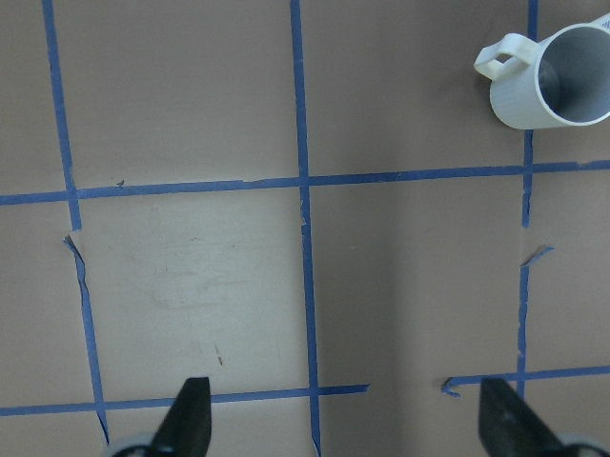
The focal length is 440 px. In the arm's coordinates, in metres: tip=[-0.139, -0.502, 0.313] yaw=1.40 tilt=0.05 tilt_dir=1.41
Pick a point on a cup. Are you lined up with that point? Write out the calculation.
Cup: pixel (551, 83)
Where the gripper would land: (306, 251)
Gap right in the picture: about 0.257 m
Gap up in the picture: about 0.170 m
Picture right, in the arm's axes = (cos(yaw), sin(yaw)) = (cos(1.40), sin(1.40)) = (0.170, 0.985)
Picture up, in the arm's axes = (-sin(yaw), cos(yaw)) = (-0.985, 0.170)
Move = gap right * picture right + gap up * picture up = 0.257 * (0.170, 0.985) + 0.170 * (-0.985, 0.170) = (-0.124, 0.282) m
Goal = tip + move = (-0.139, -0.502) + (-0.124, 0.282) = (-0.263, -0.220) m
Length of the move = sqrt((-0.124)^2 + 0.282^2) = 0.308 m
Lined up (within 0.02 m)? 0.308 >= 0.02, so no
